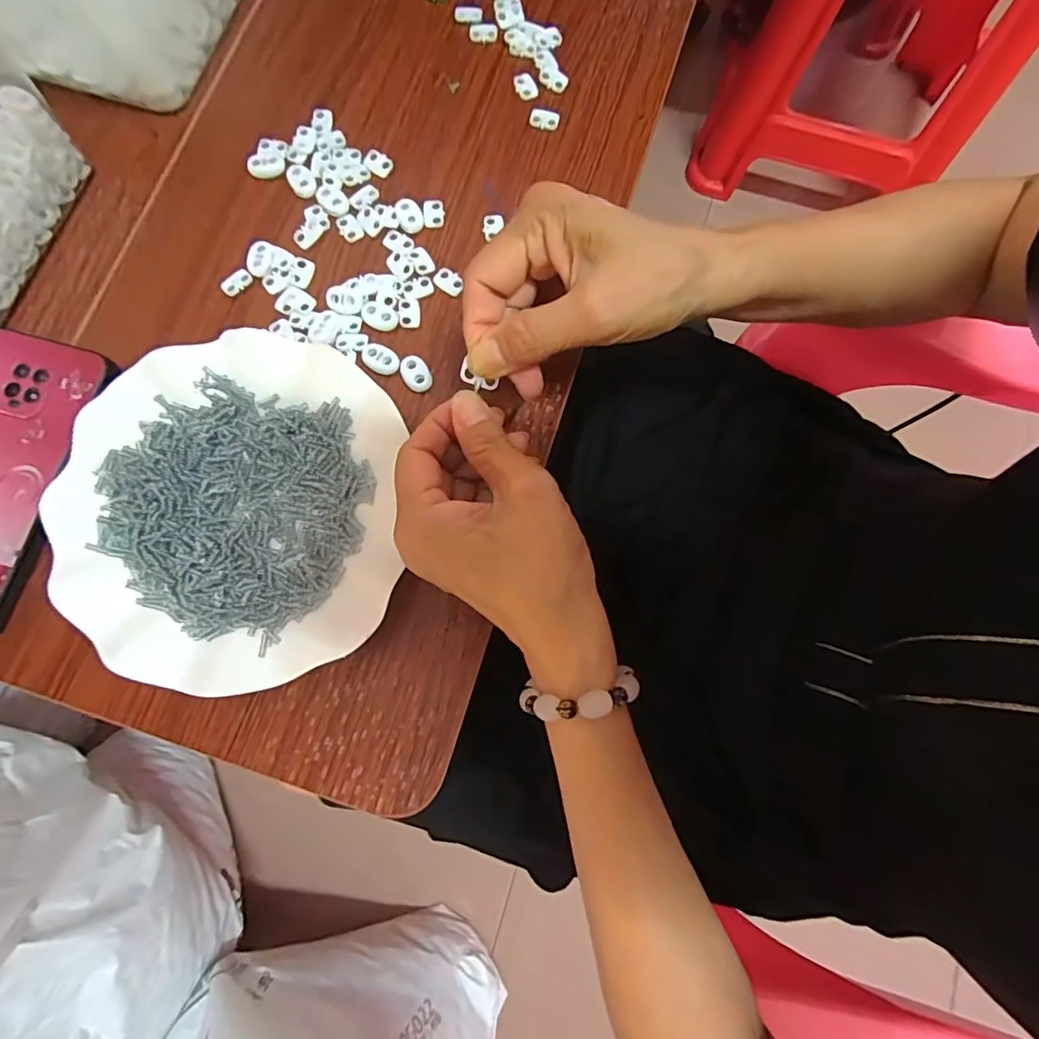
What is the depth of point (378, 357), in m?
0.311
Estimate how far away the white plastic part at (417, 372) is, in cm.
31.4
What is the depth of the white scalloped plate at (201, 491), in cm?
28.6
